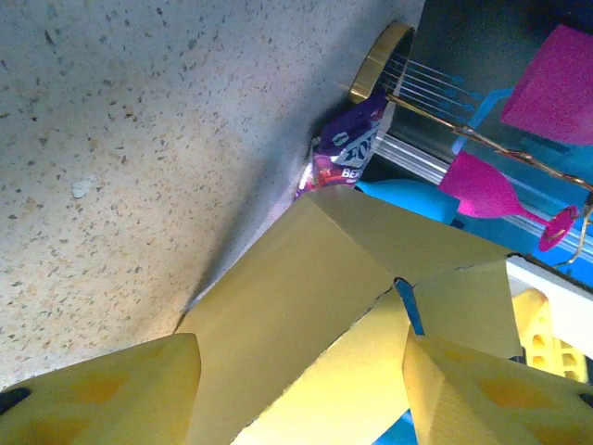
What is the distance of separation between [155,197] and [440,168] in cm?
76.6

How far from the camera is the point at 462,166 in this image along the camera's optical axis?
501 millimetres

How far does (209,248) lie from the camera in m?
0.27

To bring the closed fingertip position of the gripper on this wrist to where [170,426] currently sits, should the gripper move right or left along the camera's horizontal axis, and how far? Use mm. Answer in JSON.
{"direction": "left", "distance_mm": 28}

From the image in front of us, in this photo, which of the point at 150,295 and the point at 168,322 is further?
the point at 168,322

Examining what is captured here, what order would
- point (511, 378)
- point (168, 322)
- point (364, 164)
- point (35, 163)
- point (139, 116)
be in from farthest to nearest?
1. point (364, 164)
2. point (168, 322)
3. point (139, 116)
4. point (35, 163)
5. point (511, 378)

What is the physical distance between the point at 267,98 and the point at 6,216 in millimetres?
155

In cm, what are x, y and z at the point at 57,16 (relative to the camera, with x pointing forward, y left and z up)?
(9.6, 6.4, 5.5)

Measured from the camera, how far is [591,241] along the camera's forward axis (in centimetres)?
70.9

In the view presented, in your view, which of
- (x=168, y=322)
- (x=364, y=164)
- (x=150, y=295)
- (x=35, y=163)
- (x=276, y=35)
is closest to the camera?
(x=35, y=163)

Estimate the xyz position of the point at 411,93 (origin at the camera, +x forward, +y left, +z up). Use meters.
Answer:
(0.668, -0.215, 0.239)

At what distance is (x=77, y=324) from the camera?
0.566 feet

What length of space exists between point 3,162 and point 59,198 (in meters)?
0.03

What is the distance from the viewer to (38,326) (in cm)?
15.0

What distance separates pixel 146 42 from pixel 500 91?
57.8 centimetres

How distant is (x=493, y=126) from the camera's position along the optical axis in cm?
62.7

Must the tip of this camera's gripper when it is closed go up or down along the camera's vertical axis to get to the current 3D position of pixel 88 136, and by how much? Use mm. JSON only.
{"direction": "up", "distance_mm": 64}

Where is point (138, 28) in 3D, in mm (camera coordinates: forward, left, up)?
(119, 53, 65)

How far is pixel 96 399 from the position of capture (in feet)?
0.22

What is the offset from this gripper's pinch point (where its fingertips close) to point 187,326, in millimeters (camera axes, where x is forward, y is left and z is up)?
(167, 80, -42)

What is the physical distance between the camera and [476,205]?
504mm

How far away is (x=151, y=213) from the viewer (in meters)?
0.18

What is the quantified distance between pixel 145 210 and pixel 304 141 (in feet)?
0.63

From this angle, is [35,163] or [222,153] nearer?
[35,163]

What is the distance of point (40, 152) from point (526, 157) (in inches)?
15.26

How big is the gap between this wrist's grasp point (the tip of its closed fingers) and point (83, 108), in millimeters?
103

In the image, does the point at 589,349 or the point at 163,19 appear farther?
the point at 589,349
